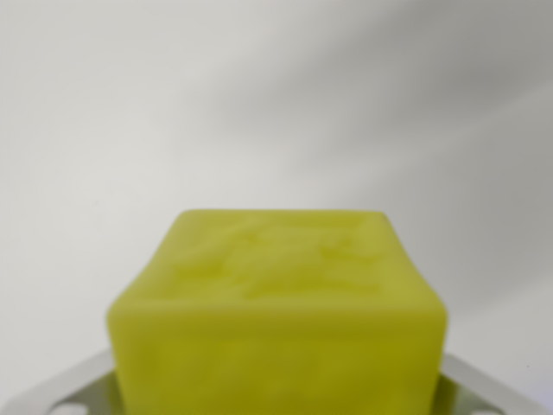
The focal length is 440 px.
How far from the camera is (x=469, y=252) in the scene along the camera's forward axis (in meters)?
0.341

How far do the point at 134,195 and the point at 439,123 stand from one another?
0.230m

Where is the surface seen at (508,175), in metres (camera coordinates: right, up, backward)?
(0.165, 0.024, -0.323)

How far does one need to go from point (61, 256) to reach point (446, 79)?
1.039 ft

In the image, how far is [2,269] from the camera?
1.149 feet

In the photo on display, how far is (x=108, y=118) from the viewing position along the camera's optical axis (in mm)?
315

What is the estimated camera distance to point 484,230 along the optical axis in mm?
336

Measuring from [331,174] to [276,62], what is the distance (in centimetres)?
8.8

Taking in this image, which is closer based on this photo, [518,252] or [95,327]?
[518,252]

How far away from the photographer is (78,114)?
1.030 feet

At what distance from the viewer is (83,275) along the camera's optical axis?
1.152ft

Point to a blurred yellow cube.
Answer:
[276, 319]

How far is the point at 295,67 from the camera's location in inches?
11.92

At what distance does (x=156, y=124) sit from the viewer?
31.6cm

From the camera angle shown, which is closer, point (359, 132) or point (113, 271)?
point (359, 132)

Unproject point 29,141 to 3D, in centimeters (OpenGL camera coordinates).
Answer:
(-18.4, 4.9, -32.0)

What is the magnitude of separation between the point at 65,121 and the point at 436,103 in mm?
264

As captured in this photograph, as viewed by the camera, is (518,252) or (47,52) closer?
(47,52)
